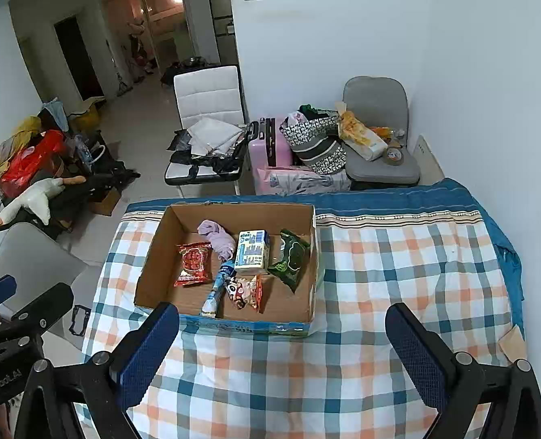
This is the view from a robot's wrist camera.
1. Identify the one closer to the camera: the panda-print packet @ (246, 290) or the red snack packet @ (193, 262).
panda-print packet
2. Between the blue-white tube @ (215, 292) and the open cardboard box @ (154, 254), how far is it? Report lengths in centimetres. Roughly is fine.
16
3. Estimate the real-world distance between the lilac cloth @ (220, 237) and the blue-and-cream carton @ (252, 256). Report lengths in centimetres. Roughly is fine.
9
